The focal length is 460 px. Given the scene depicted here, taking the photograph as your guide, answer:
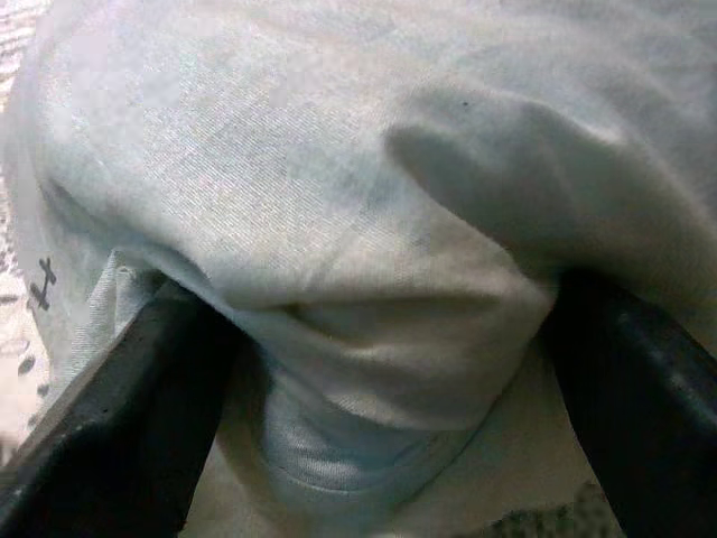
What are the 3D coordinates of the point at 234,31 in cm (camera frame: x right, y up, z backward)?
(-2.0, 3.7, -7.2)

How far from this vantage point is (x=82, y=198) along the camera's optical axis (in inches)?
3.04

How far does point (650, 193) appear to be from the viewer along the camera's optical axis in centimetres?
6.9

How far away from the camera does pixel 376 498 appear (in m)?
0.085

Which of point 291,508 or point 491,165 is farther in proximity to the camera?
point 291,508

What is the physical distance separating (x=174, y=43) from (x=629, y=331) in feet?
0.281

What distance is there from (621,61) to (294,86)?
5.4 centimetres

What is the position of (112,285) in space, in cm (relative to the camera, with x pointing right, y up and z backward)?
(-4.6, -0.4, -8.5)

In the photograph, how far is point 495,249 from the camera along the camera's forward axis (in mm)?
67

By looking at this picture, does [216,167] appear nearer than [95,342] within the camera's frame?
Yes

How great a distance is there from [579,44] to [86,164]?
0.083 meters

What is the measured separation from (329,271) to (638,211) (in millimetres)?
49

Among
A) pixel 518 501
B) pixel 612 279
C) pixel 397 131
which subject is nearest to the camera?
pixel 397 131

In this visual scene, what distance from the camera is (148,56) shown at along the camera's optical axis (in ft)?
0.248

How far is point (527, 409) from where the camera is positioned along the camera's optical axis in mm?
90

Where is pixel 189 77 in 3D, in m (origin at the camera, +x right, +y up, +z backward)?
(-0.027, 0.029, -0.071)

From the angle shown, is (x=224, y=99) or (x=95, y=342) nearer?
(x=224, y=99)

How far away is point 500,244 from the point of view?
0.224ft

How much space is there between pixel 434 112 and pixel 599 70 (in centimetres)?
3.2

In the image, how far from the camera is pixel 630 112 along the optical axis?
2.82 inches

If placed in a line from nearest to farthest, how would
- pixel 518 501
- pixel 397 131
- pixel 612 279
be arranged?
pixel 397 131, pixel 612 279, pixel 518 501

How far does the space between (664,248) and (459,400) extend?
0.041 m

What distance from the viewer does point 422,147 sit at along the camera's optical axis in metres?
0.061
